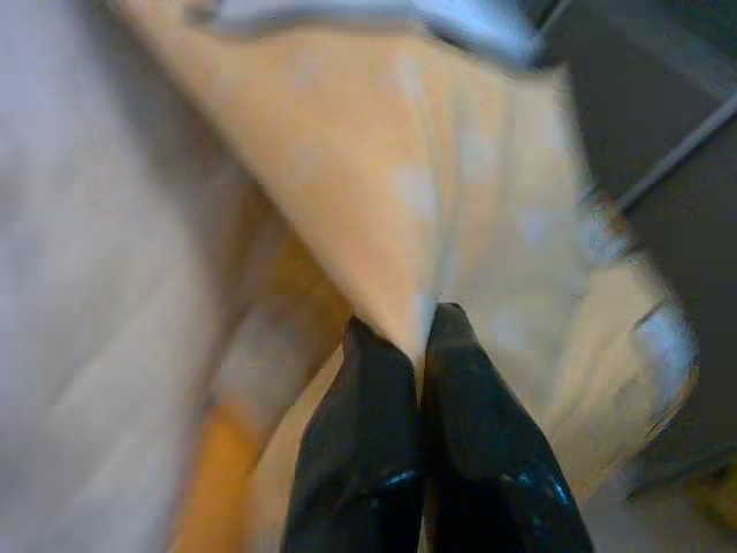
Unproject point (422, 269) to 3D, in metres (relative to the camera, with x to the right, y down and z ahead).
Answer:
(0.008, -0.001, 0.083)

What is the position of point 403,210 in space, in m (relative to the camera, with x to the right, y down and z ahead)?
(0.005, -0.013, 0.089)

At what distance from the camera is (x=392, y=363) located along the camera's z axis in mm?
70

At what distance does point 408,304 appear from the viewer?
0.08 meters

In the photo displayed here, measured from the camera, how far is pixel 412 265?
0.08 metres

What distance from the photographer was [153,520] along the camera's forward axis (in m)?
0.19

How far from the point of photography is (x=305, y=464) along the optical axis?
0.06 metres

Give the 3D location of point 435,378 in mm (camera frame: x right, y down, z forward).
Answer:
(9, 15, 70)

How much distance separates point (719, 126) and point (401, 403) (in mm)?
1267

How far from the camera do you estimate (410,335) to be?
0.08 metres

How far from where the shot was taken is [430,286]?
83 millimetres

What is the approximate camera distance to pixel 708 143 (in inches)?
40.87

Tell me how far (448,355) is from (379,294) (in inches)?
0.65

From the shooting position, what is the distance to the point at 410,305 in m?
0.08
